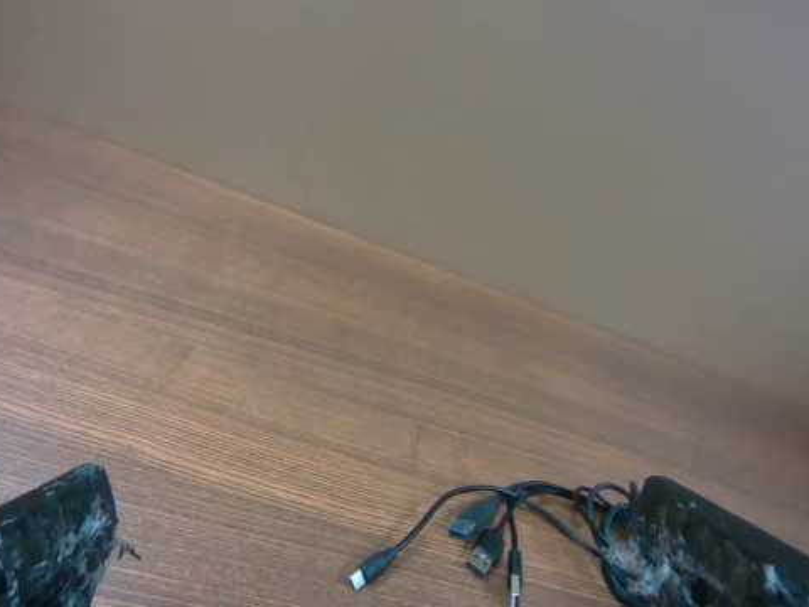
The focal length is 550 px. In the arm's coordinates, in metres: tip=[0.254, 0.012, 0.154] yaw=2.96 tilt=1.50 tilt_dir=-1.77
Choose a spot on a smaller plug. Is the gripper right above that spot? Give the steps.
Smaller plug: pixel (487, 550)
Going straight down, the gripper lands: below the picture
Gap right in the picture: about 0.129 m
Gap up in the picture: about 0.133 m
Picture right, in the arm's axes = (cos(yaw), sin(yaw)) = (cos(2.96), sin(2.96)) = (-0.984, 0.181)
Picture up, in the arm's axes = (-sin(yaw), cos(yaw)) = (-0.181, -0.984)
Move = gap right * picture right + gap up * picture up = 0.129 * (-0.984, 0.181) + 0.133 * (-0.181, -0.984) = (-0.151, -0.108) m
Target = tip + move = (0.254, 0.012) + (-0.151, -0.108) = (0.103, -0.096) m
Length of the move = sqrt((-0.151)^2 + (-0.108)^2) = 0.186 m
Lined up (within 0.02 m)? 0.186 >= 0.02, so no
